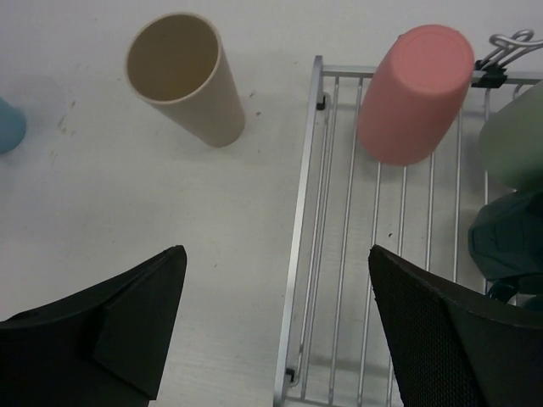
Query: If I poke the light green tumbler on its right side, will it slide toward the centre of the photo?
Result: yes
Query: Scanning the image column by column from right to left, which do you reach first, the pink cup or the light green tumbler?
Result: the light green tumbler
